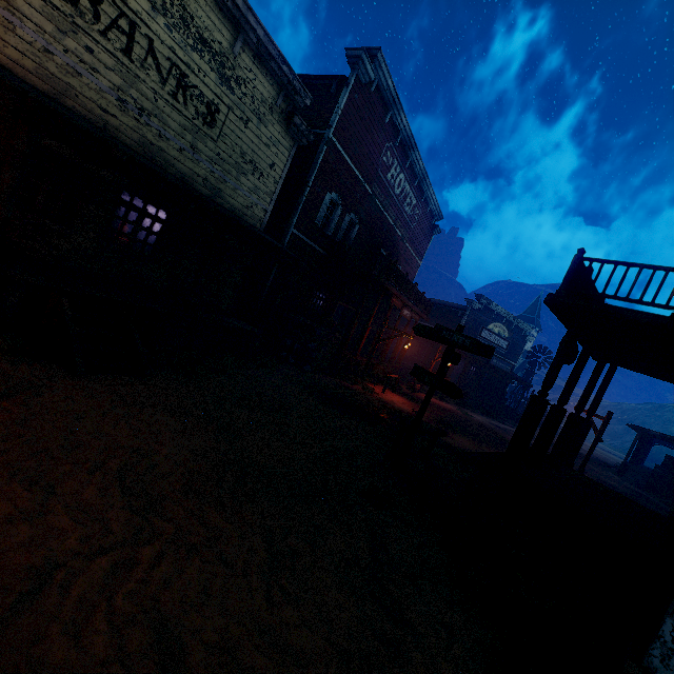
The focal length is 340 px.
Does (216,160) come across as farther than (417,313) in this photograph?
No

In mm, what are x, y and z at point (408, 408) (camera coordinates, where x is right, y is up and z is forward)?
(3154, -3154, 14953)

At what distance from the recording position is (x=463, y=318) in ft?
93.9

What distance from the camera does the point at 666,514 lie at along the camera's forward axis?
53.4 ft

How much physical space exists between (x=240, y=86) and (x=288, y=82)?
1768 millimetres

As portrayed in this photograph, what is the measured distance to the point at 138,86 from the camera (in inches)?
302

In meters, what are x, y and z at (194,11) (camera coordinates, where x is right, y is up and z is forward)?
(-3.38, 7.73, 7.99)

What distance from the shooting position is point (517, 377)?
102ft

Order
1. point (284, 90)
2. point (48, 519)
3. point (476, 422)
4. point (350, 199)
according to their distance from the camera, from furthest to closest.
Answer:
point (476, 422) > point (350, 199) > point (284, 90) > point (48, 519)

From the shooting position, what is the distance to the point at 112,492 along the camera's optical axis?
136 inches

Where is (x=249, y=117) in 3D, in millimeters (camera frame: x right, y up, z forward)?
(-2652, 6623, 10164)

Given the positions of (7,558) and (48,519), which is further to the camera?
(48,519)

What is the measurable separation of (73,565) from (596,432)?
59.6 feet

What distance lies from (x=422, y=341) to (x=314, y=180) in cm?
2111

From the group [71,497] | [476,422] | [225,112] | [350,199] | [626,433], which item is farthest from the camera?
[626,433]

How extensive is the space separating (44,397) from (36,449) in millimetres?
1239

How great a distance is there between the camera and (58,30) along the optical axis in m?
6.35

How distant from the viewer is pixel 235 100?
9625 millimetres

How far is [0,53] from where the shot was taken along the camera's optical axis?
589 centimetres

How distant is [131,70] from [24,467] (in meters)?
8.43

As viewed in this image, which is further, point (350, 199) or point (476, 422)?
point (476, 422)

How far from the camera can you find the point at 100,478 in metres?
3.55

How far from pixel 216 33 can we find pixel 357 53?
6.47 m
